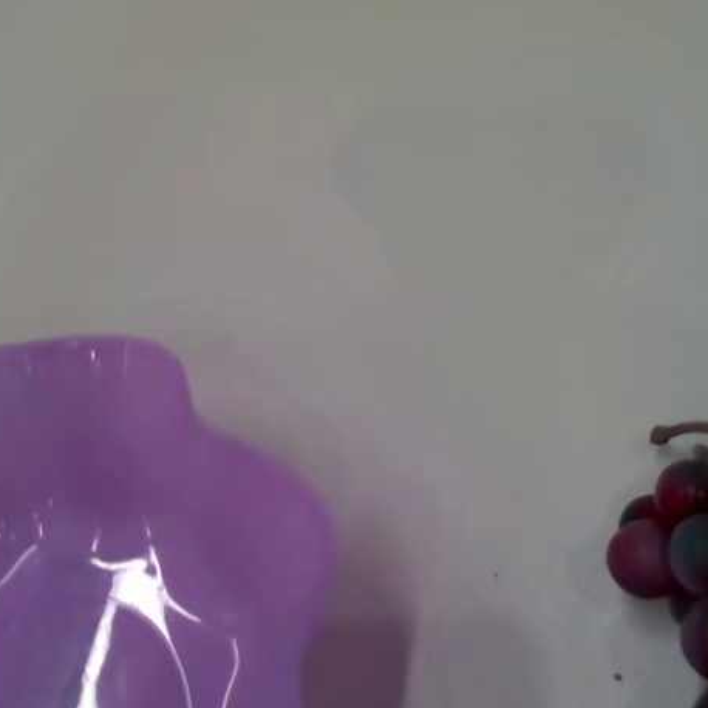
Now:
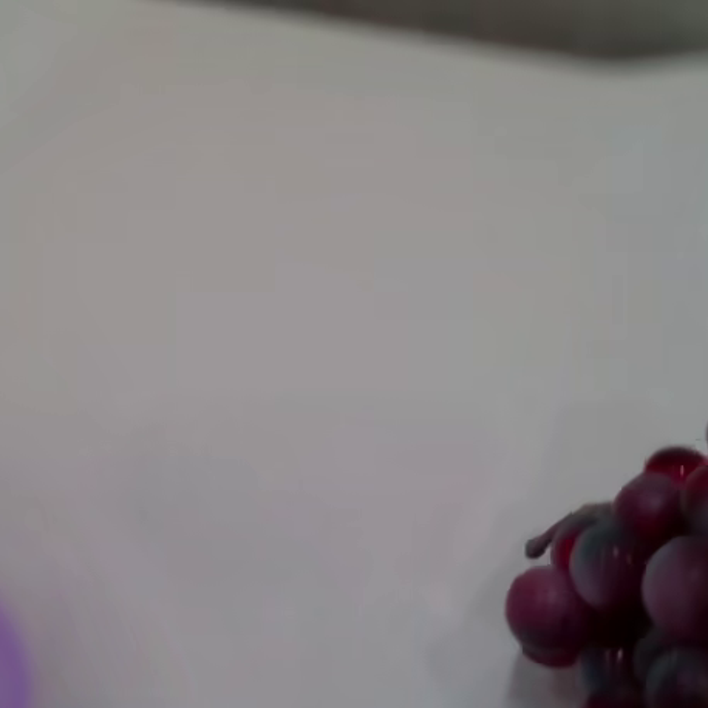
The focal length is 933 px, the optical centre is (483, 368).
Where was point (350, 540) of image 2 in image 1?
[546, 343]
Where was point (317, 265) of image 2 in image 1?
[455, 63]
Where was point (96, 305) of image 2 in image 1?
[269, 157]
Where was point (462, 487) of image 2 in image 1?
[641, 272]
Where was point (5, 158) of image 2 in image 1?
[142, 19]
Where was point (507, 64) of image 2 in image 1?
out of view
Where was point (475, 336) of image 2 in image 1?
[626, 105]
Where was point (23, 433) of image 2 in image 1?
[248, 296]
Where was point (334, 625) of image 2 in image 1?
[549, 421]
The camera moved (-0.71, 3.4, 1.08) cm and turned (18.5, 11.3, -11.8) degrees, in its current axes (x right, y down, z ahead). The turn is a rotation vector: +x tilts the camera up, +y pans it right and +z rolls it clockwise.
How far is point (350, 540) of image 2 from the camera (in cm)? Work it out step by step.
In image 1: (546, 343)
Lens distortion: small
Corrected for the turn = (546, 343) rotated by (-18.5, -11.3, 11.8) degrees = (331, 647)
Shift in y = 647 - 540 = 107 px
Pixels from centre = 647 - 368 = 279 px
Depth = (focal length * move down - pixels from centre * move ahead) / shift = (933 * 3.4 - 279 * 1.08) / 107 = (3172.2 - 301.32) / 107 = 2870.88 / 107 = 26.8 cm
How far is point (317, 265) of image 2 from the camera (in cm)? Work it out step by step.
In image 1: (455, 63)
Lens distortion: small
Corrected for the turn = (455, 63) rotated by (-18.5, -11.3, 11.8) degrees = (305, 352)
Shift in y = 352 - 265 = 87 px
Pixels from centre = 352 - 368 = -16 px
Depth = (focal length * move down - pixels from centre * move ahead) / shift = (933 * 3.4 - (-16) * 1.08) / 87 = (3172.2 - (-17.28)) / 87 = 3189.48 / 87 = 36.7 cm
